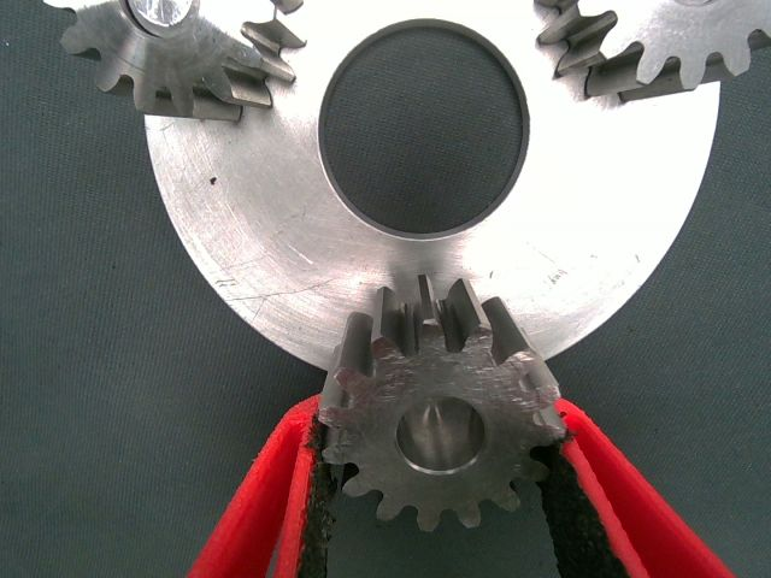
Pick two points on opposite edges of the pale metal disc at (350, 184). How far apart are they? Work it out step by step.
Real span ≈ 13.6 cm
Edge pixels: (159, 184), (699, 184)
Span in the image = 699 − 159 = 540 px
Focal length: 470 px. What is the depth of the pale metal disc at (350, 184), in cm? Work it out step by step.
Distance from the camera = focal length × real span / span in the image = 470 × 13.6 / 540 = 11.8 cm
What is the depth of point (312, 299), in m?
0.128
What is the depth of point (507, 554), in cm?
16.0
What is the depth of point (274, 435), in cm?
7.8
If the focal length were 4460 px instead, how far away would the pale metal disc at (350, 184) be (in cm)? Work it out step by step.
Distance from the camera = focal length × real span / span in the image = 4460 × 13.6 / 540 = 112.3 cm
